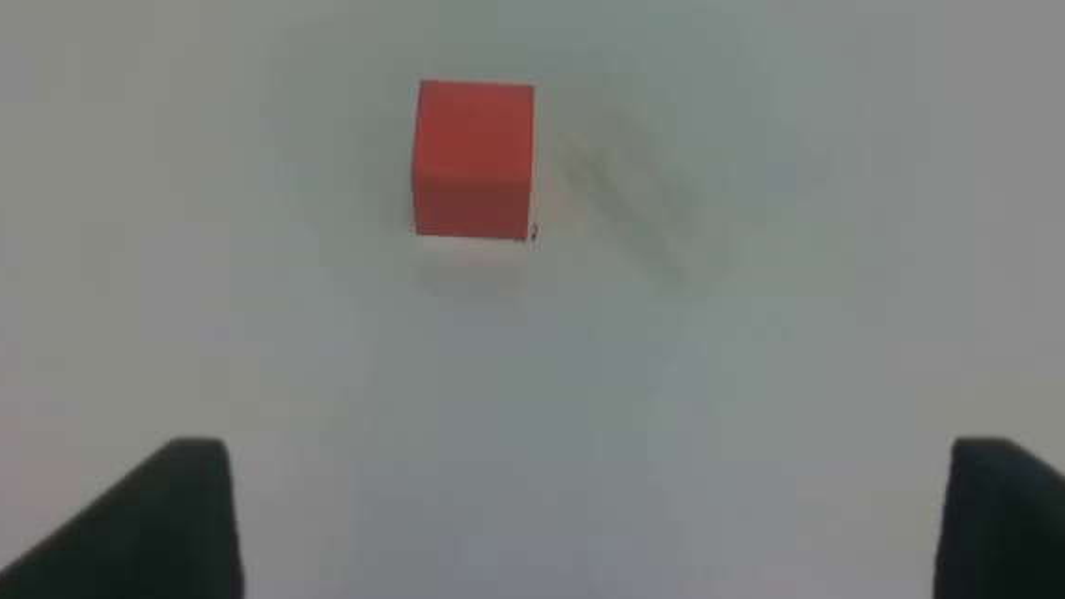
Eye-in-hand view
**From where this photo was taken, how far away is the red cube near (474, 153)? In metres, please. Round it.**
0.36 m.

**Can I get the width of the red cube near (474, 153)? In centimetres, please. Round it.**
4 cm.

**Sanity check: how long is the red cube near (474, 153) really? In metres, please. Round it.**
0.05 m.

